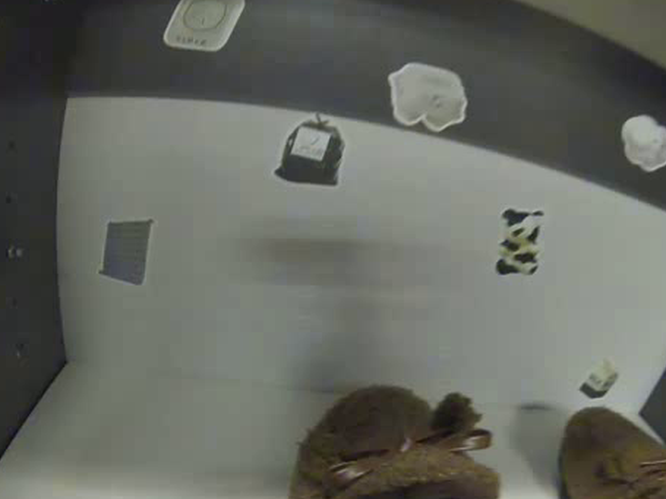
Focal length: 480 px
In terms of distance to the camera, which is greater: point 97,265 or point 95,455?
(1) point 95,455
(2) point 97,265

2

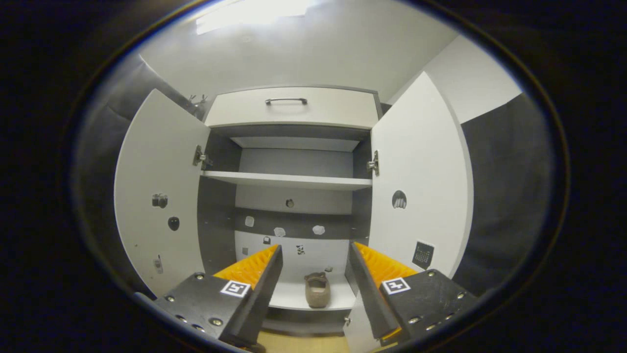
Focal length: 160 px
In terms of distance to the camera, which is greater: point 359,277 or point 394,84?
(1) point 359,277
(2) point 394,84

2

